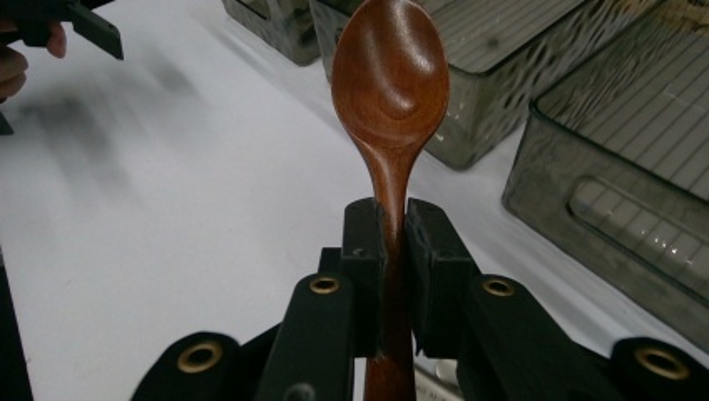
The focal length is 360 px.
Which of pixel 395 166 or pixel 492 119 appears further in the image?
pixel 492 119

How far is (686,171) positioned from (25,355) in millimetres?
403

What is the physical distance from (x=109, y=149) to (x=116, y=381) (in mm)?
192

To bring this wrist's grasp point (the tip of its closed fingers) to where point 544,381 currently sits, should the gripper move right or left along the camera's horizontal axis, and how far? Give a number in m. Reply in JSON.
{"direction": "right", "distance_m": 0.016}

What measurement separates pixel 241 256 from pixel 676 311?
0.732ft

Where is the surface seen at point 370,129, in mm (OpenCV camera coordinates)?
(5, -20, 103)

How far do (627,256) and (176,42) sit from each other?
16.81 inches

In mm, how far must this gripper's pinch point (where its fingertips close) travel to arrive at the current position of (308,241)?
119

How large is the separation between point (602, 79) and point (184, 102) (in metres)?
0.316

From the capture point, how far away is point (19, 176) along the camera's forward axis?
0.296 metres

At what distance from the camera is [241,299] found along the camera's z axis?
209 mm

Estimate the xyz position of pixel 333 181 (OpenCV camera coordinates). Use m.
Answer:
(-0.013, -0.014, 0.249)

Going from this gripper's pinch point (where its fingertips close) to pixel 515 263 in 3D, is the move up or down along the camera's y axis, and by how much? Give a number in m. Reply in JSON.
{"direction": "down", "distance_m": 0.026}

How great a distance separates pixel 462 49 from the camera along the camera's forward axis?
312mm

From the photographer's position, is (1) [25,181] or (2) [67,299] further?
(1) [25,181]

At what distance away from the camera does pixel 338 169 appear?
254 millimetres

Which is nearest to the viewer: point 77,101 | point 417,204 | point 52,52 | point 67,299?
point 417,204

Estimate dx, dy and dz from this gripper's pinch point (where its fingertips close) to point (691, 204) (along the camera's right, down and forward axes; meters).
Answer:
(0.111, -0.007, 0.015)

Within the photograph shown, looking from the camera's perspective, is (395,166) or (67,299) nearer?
(395,166)

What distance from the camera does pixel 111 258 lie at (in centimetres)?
23.8

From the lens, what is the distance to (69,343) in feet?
0.682

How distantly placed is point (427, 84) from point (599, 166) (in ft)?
0.307

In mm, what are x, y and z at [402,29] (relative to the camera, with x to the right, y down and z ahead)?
(14, -50, 105)

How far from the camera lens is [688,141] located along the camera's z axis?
22.8 cm

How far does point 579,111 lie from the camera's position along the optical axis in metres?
0.216

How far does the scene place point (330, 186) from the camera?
0.810 ft

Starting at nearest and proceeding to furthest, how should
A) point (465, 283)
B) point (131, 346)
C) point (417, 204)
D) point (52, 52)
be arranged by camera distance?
1. point (465, 283)
2. point (417, 204)
3. point (131, 346)
4. point (52, 52)
